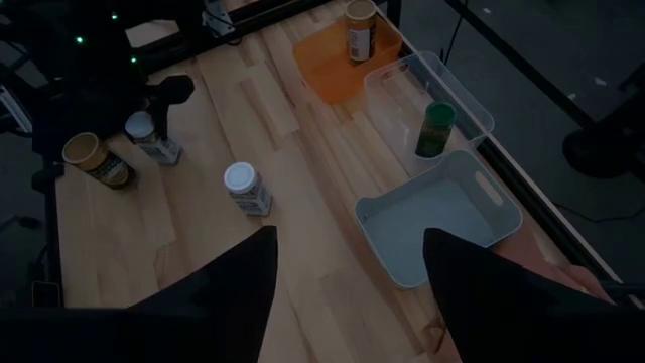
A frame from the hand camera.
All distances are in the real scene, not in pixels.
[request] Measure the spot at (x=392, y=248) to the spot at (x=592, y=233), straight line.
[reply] The Euclidean distance from the spot at (x=392, y=248) to the spot at (x=592, y=233) measures 1237 mm.
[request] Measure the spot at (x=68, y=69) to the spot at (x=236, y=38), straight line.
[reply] The Euclidean distance from the spot at (x=68, y=69) to the spot at (x=236, y=38) measures 429 mm.
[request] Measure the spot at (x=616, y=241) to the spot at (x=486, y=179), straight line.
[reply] The Euclidean distance from the spot at (x=616, y=241) to the spot at (x=486, y=179) measures 1205 mm.
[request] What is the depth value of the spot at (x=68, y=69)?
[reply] In camera coordinates, the spot at (x=68, y=69) has a depth of 390 mm.
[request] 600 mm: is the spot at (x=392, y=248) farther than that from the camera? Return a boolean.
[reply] false
